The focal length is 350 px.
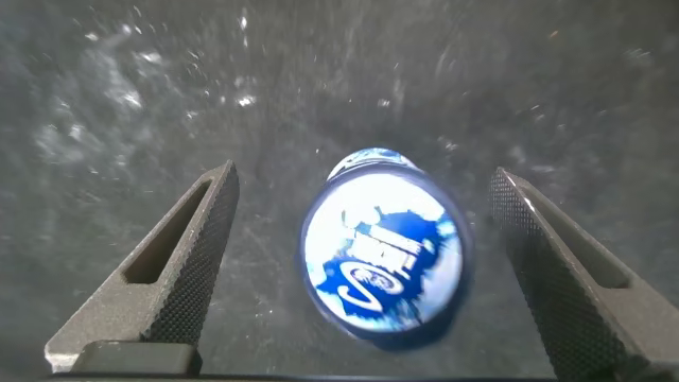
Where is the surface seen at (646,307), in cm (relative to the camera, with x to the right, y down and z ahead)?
(6.7, 2.4, 7.3)

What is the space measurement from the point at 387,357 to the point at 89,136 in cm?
19.6

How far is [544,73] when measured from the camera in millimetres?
153

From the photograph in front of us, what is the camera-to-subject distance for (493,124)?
15.9 cm

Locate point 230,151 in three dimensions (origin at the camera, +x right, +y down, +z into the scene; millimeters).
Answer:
(-53, -22, 172)

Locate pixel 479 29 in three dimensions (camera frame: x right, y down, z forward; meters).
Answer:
(0.063, -0.073, 0.152)

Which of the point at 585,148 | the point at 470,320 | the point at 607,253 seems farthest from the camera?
the point at 470,320

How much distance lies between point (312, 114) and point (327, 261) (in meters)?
0.092

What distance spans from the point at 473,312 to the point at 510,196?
0.089 meters

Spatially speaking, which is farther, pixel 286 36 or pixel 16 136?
pixel 16 136

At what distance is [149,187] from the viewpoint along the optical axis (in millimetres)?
179

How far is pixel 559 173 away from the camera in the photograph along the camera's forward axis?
0.527ft

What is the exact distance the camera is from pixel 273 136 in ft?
0.553

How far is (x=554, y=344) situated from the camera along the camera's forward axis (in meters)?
0.089

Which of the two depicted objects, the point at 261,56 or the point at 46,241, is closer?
the point at 261,56

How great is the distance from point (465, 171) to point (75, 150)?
0.199 meters

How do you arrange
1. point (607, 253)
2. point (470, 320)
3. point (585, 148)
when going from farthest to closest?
point (470, 320) > point (585, 148) > point (607, 253)

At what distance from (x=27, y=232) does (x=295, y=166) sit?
0.158m

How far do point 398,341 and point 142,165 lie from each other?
0.155m

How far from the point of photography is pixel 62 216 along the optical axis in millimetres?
186

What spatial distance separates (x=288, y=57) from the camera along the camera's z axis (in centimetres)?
16.1

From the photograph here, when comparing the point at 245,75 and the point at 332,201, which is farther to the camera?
the point at 245,75

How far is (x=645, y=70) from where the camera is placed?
0.149 meters
